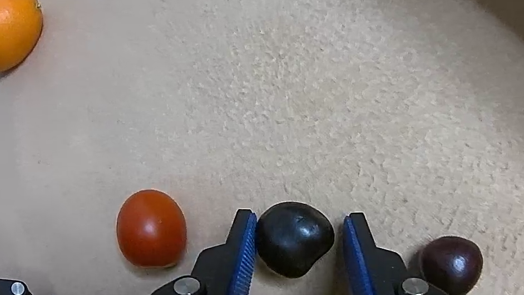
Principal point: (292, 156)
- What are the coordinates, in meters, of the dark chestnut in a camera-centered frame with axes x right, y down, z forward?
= [0.000, 0.035, 0.112]
